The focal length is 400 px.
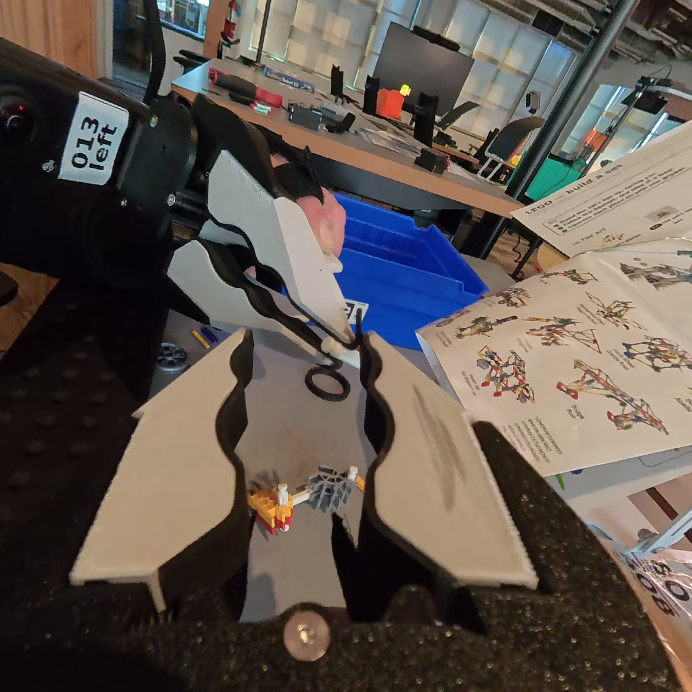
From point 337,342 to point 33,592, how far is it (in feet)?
0.37

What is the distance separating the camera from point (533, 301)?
1.026 ft

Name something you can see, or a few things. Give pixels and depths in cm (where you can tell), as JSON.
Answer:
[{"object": "blue bin", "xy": [397, 262]}, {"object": "white rod", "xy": [345, 351], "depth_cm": 15.4}, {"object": "propped instruction sheet", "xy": [610, 366], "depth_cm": 24.8}, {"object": "small wheel", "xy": [170, 356], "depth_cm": 34.1}, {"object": "black ring", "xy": [326, 384]}, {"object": "grey table", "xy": [298, 434], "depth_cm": 32.6}]

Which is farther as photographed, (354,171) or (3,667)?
(354,171)

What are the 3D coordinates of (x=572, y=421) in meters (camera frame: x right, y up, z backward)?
(0.118, -0.041, -0.224)

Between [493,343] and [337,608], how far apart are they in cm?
19.3

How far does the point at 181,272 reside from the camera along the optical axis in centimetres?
19.0

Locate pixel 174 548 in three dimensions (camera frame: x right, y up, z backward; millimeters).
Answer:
(-28, -33, -60)

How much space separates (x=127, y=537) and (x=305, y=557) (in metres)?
0.21

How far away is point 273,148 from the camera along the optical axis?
22.3 cm

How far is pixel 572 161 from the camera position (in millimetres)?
4860

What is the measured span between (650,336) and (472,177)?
985 millimetres

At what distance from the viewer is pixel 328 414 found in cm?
35.9

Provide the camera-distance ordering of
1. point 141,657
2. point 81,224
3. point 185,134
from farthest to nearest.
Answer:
point 81,224 → point 185,134 → point 141,657

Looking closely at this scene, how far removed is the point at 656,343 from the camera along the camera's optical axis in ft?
0.85

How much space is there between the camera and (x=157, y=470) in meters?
0.07

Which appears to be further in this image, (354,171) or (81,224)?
(354,171)

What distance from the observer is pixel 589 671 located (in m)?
0.05
